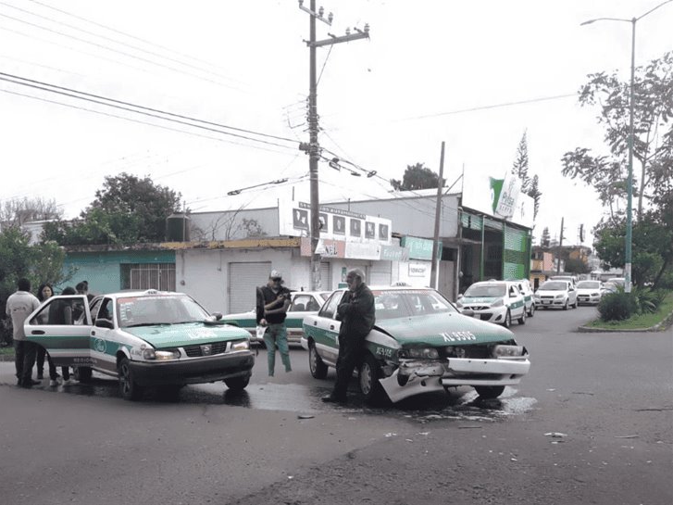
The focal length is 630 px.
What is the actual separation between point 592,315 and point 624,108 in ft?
36.5

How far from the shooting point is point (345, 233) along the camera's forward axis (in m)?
27.0

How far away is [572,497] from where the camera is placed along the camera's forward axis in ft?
15.1

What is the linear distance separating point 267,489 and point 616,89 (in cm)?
3206

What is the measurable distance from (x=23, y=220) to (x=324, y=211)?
37.9m

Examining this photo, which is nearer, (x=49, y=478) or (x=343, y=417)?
(x=49, y=478)

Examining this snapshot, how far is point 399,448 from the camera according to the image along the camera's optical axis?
5.88 meters

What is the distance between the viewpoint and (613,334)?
723 inches

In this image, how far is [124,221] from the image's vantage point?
33929mm

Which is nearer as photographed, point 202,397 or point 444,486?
point 444,486

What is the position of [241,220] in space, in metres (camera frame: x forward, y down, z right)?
(32.87, -1.69, -4.97)

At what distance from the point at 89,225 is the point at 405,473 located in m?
29.4

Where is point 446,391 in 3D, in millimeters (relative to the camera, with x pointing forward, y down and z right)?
(8790, 1937, 1536)

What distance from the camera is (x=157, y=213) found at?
39929mm

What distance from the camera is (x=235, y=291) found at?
2418 centimetres

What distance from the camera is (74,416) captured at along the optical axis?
7662 millimetres

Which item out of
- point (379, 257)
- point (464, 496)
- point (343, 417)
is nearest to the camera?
point (464, 496)

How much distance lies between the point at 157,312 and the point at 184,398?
1.44 metres

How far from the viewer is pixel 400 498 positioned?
182 inches

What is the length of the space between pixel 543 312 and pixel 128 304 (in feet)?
81.6

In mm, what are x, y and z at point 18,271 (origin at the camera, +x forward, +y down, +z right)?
(16603, 488, -8369)

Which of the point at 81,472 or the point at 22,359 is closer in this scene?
the point at 81,472

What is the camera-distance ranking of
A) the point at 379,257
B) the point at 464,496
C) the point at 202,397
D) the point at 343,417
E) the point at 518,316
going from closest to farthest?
the point at 464,496 < the point at 343,417 < the point at 202,397 < the point at 518,316 < the point at 379,257
